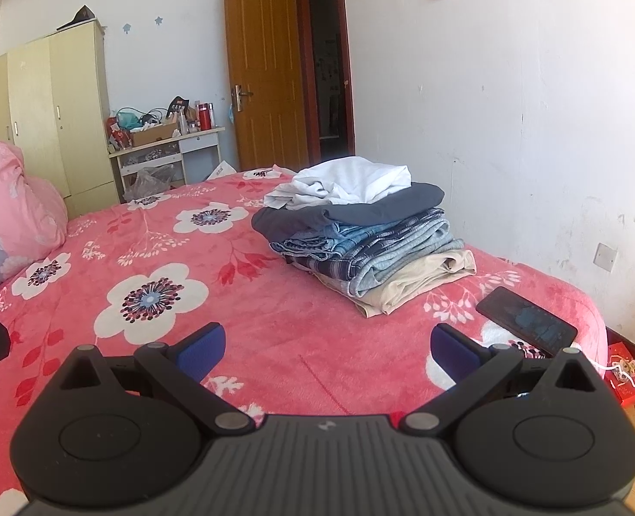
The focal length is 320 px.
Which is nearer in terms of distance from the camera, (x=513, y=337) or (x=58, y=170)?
(x=513, y=337)

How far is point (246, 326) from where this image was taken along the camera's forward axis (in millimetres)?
477

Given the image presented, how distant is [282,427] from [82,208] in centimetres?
241.9

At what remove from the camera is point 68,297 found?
0.58 meters

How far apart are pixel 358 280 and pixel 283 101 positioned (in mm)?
2359

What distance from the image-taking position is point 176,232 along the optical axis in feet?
2.75

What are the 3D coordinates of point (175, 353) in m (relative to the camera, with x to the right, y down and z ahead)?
(-0.047, 0.031, 0.096)

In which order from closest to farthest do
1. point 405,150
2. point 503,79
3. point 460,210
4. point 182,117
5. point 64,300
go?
1. point 64,300
2. point 503,79
3. point 460,210
4. point 405,150
5. point 182,117

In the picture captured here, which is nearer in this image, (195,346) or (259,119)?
(195,346)

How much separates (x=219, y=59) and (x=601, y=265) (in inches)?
109.16

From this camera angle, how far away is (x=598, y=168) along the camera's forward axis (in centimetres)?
76.5

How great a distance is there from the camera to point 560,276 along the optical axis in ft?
3.38

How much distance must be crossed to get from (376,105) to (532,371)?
1962mm

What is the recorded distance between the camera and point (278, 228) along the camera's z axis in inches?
19.44

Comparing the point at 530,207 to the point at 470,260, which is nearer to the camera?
the point at 470,260

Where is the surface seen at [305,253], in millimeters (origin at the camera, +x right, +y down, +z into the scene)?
(-19, -8, 511)

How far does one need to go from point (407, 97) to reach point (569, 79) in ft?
2.98

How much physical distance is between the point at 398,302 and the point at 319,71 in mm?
2859

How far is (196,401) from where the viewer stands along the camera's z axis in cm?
6.4

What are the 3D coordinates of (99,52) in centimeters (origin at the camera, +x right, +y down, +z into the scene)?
(-156.3, -143.4, 154.4)

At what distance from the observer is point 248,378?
37.8cm

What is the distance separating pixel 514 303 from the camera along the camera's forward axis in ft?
1.41

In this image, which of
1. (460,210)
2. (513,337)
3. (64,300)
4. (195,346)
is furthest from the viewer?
(460,210)
